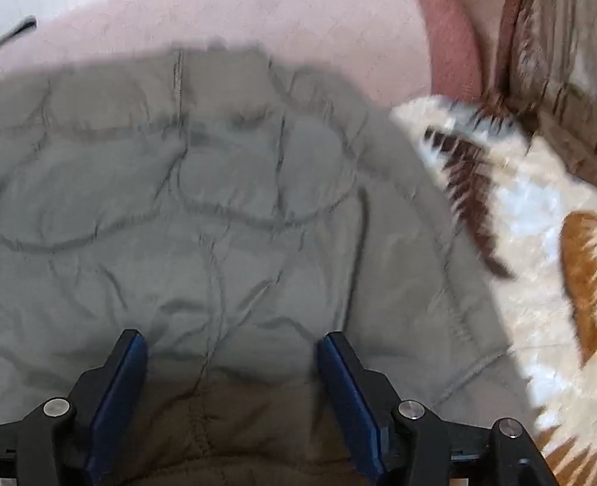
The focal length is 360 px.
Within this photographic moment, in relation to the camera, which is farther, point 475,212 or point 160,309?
point 475,212

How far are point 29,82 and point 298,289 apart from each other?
24.4 cm

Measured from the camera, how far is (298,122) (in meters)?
0.19

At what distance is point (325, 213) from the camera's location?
0.14m

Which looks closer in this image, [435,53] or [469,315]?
[469,315]

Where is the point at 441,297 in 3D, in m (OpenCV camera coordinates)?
(0.051, 0.019, 0.119)

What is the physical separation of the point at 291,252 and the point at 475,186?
0.739 feet

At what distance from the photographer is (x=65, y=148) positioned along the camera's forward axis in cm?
15.4

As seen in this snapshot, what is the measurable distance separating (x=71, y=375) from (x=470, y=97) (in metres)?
0.52

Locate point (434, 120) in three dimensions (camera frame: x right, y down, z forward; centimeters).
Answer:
(16.0, -13.7, 37.6)

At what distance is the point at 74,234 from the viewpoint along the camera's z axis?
0.12 meters

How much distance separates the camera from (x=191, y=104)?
0.642 feet

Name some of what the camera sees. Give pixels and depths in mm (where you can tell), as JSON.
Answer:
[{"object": "blanket", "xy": [590, 308]}, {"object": "jacket", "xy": [151, 220], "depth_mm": 131}]

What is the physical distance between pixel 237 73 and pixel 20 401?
0.22 m

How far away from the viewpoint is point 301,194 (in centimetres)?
14.8

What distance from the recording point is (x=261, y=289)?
11.8cm

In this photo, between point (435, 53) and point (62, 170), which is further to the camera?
point (435, 53)

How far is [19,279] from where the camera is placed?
106 mm
